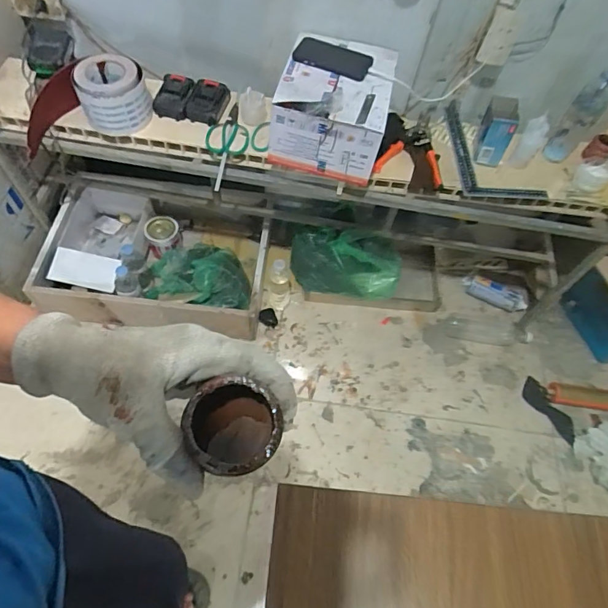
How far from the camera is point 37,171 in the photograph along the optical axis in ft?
4.065

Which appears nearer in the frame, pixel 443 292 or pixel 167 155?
pixel 167 155

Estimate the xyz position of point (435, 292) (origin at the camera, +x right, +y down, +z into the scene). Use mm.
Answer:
(403, -37, 1391)

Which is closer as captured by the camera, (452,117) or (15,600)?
(15,600)

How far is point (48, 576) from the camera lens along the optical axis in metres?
0.369

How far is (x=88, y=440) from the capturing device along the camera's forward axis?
1.155 meters

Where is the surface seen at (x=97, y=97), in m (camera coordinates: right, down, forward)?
(-0.413, -0.413, 0.909)

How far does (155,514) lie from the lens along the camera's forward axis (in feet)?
3.587

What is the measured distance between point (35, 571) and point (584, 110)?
43.54 inches

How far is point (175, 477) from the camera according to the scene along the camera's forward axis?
0.242 metres

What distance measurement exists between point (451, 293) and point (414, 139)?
54.9 centimetres

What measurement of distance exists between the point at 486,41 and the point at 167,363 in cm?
101.1

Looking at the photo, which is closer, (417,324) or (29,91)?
(29,91)

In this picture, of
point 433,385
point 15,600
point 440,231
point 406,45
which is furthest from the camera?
point 440,231

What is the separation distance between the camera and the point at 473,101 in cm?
111.8

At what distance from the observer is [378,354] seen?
131.5 centimetres

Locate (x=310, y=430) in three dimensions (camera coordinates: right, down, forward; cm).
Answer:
(1.7, 33.5, 120.7)

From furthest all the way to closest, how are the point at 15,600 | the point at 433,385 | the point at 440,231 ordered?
the point at 440,231, the point at 433,385, the point at 15,600

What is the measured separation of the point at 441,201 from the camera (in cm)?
99.1

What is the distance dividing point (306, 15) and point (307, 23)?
2.1 centimetres

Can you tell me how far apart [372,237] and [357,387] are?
1.387 feet

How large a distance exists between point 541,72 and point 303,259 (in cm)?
71.6

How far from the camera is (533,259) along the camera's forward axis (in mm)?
1230
